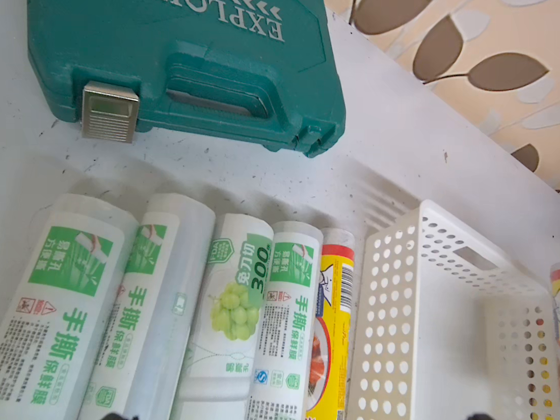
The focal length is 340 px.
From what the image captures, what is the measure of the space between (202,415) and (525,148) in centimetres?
75.1

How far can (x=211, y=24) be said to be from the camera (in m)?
0.279

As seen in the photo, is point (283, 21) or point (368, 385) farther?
point (283, 21)

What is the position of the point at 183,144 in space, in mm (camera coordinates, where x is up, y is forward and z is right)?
(51, 299, -80)

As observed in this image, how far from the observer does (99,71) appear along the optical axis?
0.222 meters

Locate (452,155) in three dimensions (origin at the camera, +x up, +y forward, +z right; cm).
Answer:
(8.0, 53.6, 27.6)

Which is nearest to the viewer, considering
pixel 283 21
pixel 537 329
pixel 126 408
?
pixel 126 408

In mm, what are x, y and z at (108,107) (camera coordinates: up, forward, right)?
(61, 233, -110)

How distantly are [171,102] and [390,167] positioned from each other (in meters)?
0.288

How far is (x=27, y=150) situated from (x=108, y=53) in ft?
0.266

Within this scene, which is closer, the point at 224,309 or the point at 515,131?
the point at 224,309

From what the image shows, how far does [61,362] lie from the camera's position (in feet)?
0.564

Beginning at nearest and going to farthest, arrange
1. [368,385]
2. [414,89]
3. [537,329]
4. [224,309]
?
[224,309] < [368,385] < [537,329] < [414,89]

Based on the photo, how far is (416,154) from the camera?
0.482 m

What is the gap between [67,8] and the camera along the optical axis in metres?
0.225

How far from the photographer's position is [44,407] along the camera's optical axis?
0.163m

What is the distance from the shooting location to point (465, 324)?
1.366ft

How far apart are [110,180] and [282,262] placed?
0.138 meters

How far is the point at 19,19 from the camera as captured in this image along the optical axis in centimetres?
26.3

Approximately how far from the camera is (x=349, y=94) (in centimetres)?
44.1

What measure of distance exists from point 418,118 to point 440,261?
216mm

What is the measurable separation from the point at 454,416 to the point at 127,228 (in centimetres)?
38.8

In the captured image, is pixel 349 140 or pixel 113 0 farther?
pixel 349 140
